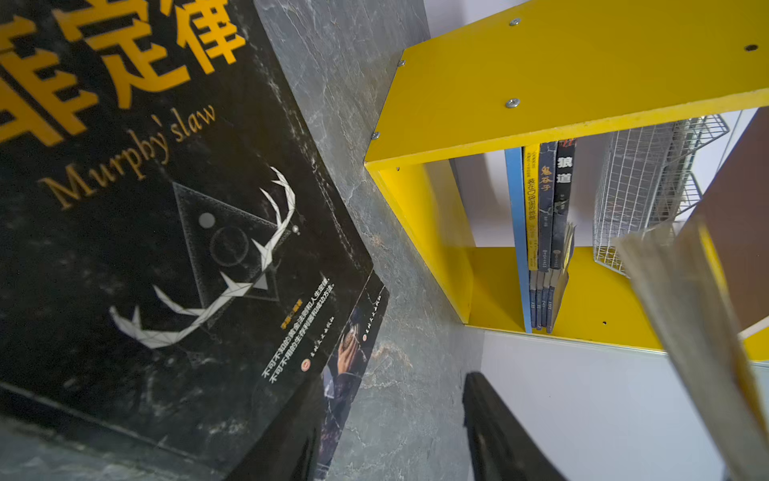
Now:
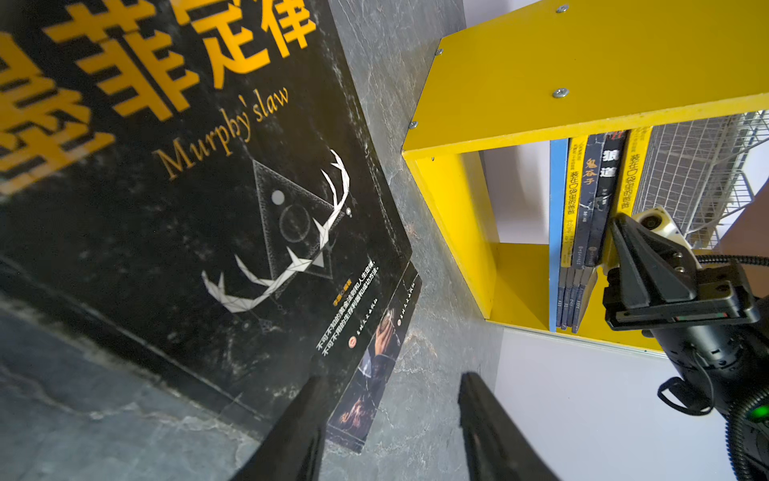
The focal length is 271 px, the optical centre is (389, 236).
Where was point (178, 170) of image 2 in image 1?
[73, 198]
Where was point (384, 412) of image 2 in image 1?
[354, 431]
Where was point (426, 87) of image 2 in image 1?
[388, 98]
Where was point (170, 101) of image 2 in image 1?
[59, 124]
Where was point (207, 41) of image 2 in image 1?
[107, 59]
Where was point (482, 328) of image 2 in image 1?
[461, 333]
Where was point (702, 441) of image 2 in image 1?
[673, 429]
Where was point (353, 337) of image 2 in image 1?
[307, 359]
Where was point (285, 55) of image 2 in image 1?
[209, 72]
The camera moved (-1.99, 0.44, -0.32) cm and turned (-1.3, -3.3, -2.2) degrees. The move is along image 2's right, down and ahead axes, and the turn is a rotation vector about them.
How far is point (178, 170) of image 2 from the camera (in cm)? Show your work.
In image 1: (73, 198)
Lens distortion: small
Without the rotation = (73, 198) rotated by (1.3, 3.3, 2.2) degrees = (108, 183)
Disparity in x = 108 − 178 = -70 px
Pixels from centre = 108 − 389 = -281 px
Depth = (focal length × move right − pixels from centre × move ahead) ÷ disparity = (271 × (-1.99) − (-281) × (-0.32)) ÷ (-70) = (-539.29 − 89.92) ÷ (-70) = -629.21 ÷ (-70) = 9.0 cm
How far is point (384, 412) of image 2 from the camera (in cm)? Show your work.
In image 1: (354, 431)
Lens distortion: small, but non-square pixels can throw off triangulation
Depth ≈ 26.5 cm
